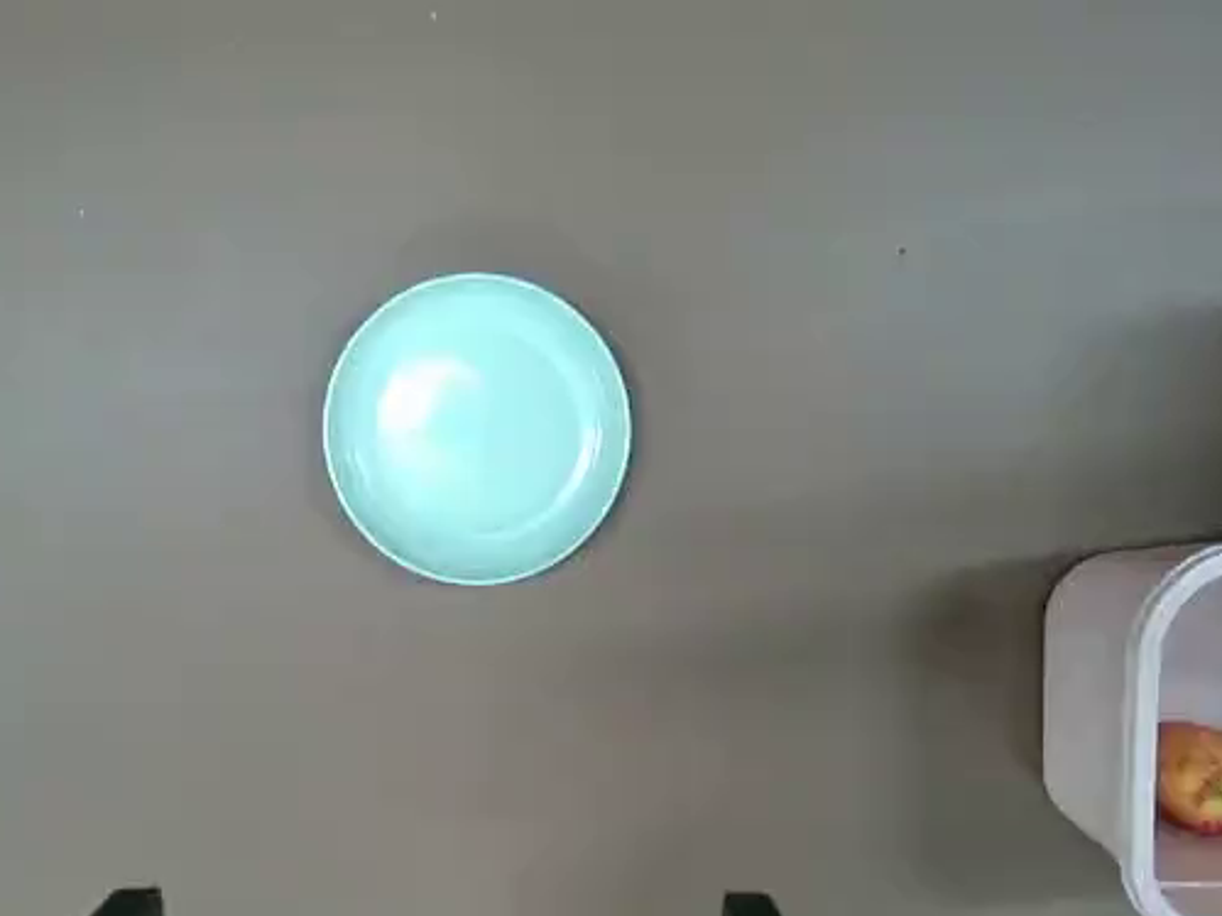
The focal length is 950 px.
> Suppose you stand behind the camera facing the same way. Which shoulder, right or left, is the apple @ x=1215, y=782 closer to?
right
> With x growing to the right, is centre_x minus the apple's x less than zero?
yes
